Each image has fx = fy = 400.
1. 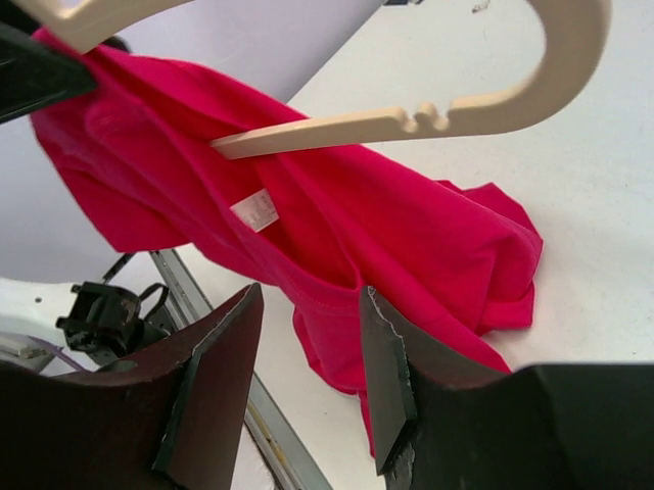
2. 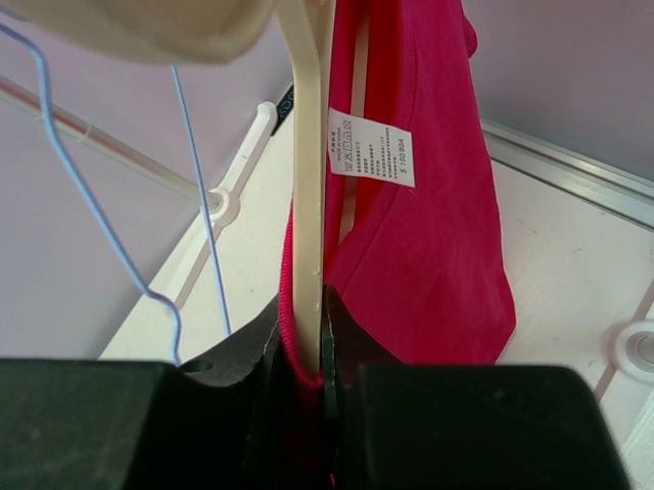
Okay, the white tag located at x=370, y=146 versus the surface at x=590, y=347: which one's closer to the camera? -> The white tag located at x=370, y=146
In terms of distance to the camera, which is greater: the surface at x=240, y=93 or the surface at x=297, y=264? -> The surface at x=240, y=93
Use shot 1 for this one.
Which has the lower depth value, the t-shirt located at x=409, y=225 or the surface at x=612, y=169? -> The t-shirt located at x=409, y=225
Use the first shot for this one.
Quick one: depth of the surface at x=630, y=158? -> About 0.384m
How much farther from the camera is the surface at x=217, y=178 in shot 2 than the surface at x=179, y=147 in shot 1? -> 0.445m
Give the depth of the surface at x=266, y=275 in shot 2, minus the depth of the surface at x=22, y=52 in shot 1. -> 0.392m
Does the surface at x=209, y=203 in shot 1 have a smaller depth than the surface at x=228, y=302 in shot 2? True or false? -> True
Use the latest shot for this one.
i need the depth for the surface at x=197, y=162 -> About 0.630m
